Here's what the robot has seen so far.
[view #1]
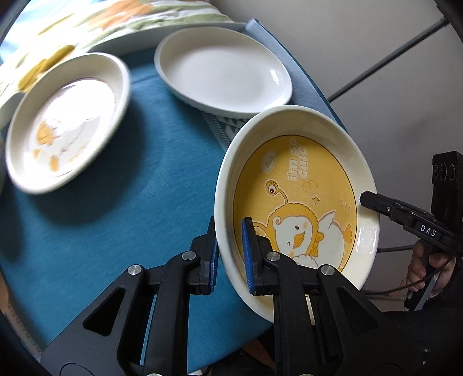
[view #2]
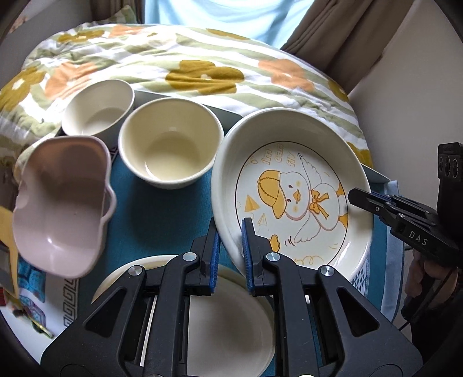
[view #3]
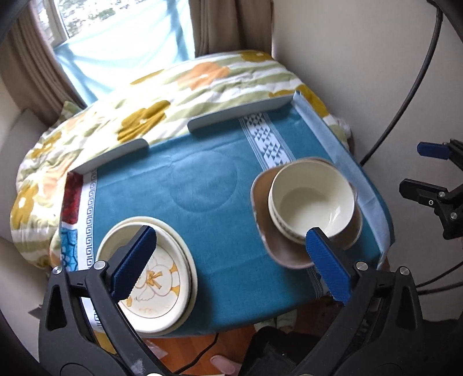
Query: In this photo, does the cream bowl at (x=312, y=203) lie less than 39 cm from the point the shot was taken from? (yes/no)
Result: yes
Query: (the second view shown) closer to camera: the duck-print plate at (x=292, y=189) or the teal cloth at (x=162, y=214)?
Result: duck-print plate
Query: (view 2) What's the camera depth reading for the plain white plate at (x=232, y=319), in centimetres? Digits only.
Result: 13.5
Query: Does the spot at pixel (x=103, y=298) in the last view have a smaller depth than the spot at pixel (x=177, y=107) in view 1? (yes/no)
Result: yes
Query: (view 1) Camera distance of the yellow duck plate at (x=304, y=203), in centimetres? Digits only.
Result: 15.5
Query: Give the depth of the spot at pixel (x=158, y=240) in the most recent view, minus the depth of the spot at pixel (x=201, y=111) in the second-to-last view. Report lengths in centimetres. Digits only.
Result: 3.8
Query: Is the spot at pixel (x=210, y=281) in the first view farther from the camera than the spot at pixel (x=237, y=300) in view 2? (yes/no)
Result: no
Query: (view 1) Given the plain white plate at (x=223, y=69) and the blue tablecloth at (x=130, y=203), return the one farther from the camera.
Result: plain white plate
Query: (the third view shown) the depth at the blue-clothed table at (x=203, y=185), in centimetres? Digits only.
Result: 31.4
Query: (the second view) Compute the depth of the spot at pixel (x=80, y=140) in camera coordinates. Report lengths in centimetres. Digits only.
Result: 13.7
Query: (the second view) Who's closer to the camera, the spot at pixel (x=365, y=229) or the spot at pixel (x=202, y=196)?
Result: spot at pixel (x=365, y=229)
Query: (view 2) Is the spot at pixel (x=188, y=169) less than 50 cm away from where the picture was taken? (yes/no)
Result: yes
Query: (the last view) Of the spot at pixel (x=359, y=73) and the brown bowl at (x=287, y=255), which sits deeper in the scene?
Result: spot at pixel (x=359, y=73)
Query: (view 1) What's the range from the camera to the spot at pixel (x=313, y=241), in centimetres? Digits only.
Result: 14.9
